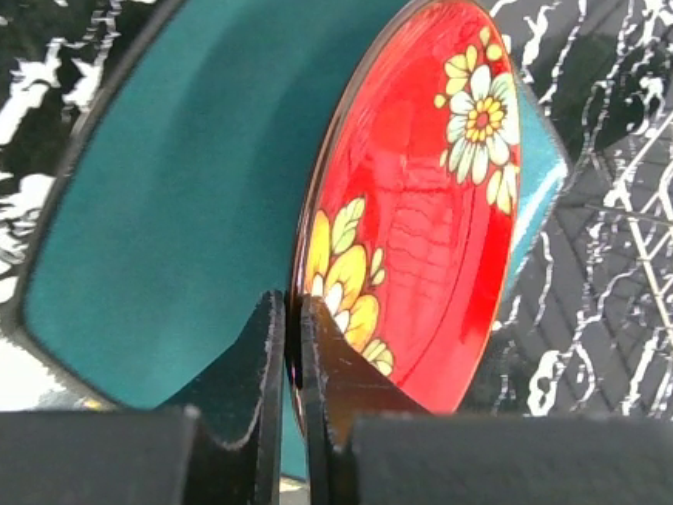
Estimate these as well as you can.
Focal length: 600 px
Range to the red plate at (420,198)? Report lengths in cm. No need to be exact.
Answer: I'd say 21 cm.
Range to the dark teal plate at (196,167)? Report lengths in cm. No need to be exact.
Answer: I'd say 18 cm.
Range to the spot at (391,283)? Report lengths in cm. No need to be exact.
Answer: I'd say 20 cm.
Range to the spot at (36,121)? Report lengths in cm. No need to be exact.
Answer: I'd say 20 cm.
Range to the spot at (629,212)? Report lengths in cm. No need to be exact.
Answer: I'd say 38 cm.
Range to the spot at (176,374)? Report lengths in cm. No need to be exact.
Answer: I'd say 19 cm.
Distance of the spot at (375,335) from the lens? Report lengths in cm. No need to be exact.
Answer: That's 20 cm.
